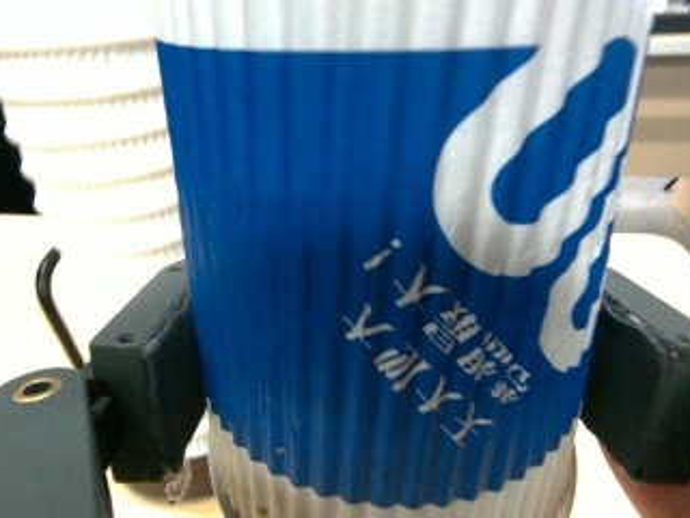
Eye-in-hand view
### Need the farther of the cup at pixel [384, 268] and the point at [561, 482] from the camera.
The point at [561, 482].

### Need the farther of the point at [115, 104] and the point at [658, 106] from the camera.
The point at [658, 106].

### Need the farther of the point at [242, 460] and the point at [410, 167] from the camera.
The point at [242, 460].

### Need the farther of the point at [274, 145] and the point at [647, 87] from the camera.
The point at [647, 87].

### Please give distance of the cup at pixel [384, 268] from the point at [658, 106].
64.7 in.

